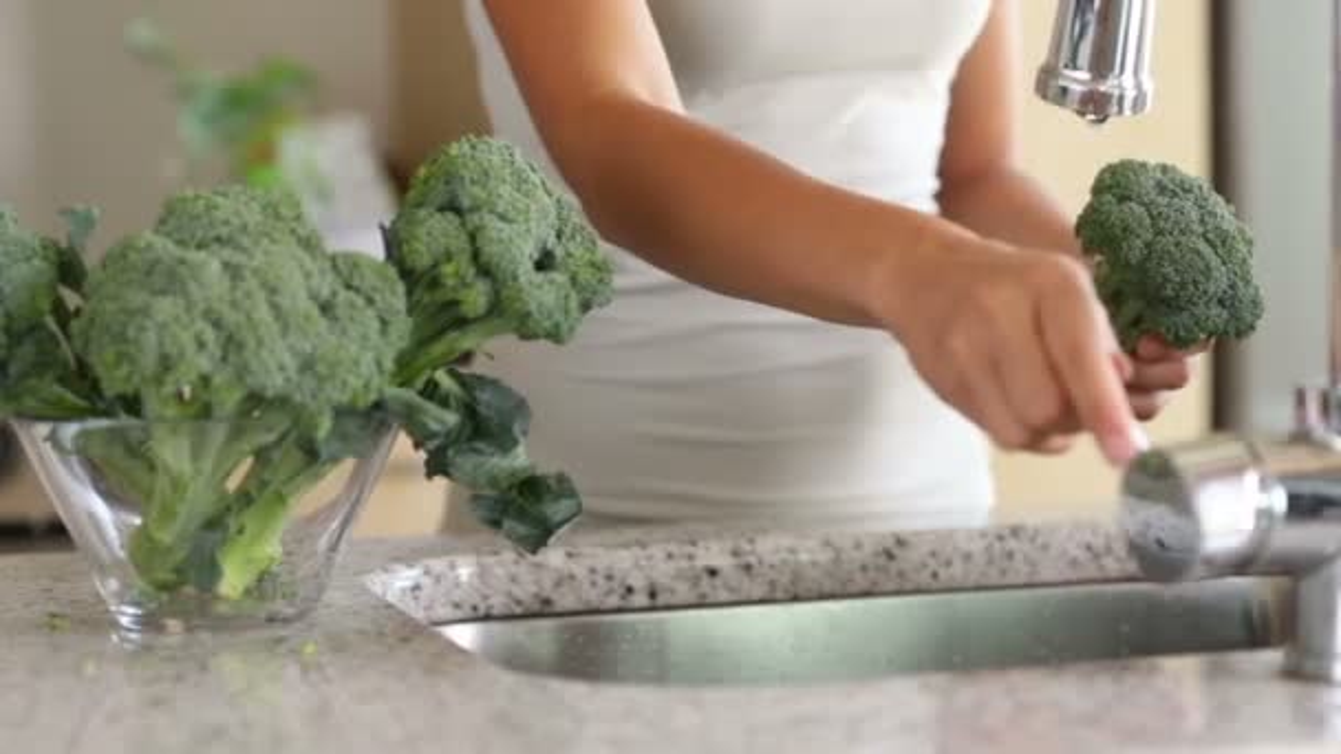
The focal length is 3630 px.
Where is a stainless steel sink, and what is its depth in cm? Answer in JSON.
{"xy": [887, 631], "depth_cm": 224.8}
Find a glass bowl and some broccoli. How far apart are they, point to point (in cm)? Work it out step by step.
Glass bowl: at (206, 510), depth ≈ 191.4 cm
Broccoli: at (477, 296), depth ≈ 191.2 cm
Gap across the image ≈ 18.2 cm
Depth gap = 191.4 − 191.2 = 0.2 cm
Total distance = √(gap across the image² + depth gap²) = √(18.2² + 0.2²) = 18.2 cm
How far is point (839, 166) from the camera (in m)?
2.528
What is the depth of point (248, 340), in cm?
180.9
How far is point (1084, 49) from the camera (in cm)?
199.5
